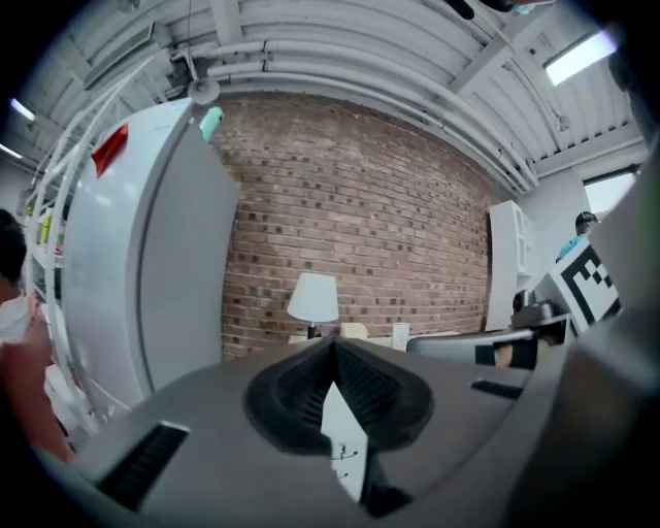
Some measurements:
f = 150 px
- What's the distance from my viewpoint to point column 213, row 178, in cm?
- 45.4 cm.
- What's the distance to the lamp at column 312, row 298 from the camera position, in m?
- 0.556 m.
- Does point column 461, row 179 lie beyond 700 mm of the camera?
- Yes.
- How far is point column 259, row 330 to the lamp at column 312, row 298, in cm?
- 44.7 cm.
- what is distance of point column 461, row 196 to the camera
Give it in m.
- 1.160 m.
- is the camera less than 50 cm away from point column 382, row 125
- No.
